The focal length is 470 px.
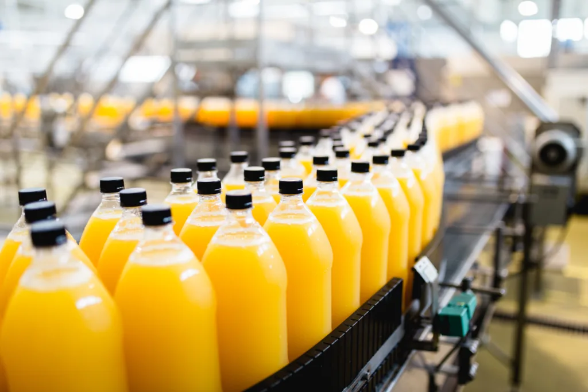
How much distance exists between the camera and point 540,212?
101 inches

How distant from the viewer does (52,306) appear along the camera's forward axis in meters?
0.52

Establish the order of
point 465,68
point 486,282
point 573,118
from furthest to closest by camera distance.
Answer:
point 465,68
point 573,118
point 486,282

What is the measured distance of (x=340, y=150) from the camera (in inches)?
41.6

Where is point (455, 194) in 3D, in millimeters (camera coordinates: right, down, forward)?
(893, -10, 2627)

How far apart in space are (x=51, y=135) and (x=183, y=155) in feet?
4.27

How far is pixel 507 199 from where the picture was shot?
2592 mm

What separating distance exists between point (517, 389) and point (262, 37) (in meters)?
2.45

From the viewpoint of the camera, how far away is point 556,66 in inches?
243

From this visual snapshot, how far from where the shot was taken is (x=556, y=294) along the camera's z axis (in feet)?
13.0

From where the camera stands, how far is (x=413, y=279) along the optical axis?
108cm

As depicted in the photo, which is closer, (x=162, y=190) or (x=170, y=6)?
(x=170, y=6)

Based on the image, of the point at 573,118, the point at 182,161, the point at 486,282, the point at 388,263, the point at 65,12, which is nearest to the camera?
the point at 388,263

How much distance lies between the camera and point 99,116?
455 cm

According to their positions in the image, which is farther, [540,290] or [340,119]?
[540,290]

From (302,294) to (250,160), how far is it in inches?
92.4

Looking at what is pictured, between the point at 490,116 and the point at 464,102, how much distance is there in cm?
52

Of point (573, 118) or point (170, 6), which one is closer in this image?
point (170, 6)

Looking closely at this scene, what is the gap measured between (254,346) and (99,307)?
0.23m

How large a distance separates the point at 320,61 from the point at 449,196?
169 centimetres

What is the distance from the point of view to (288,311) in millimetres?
779

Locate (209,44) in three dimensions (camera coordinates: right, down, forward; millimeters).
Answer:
(-470, -842, 2631)

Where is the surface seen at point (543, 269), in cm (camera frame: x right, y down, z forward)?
(229, 68, 436)
